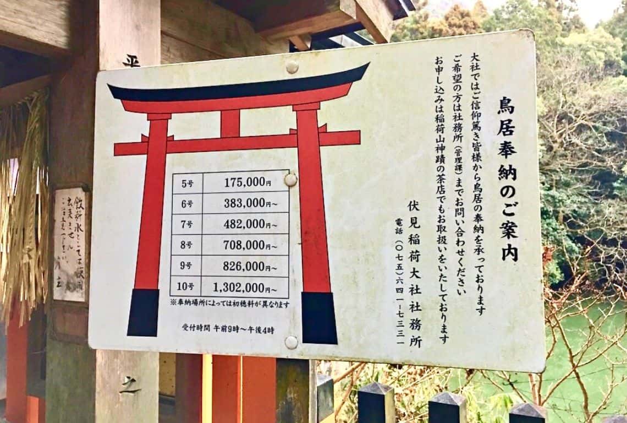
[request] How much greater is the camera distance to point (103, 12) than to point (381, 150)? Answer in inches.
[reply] 7.0 in
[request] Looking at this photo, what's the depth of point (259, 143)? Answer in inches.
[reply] 48.7 in
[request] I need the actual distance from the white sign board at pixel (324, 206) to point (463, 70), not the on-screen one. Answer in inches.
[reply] 14.6 in
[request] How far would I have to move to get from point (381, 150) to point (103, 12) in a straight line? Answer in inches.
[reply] 27.8 in
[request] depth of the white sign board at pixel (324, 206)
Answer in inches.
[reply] 47.0 in
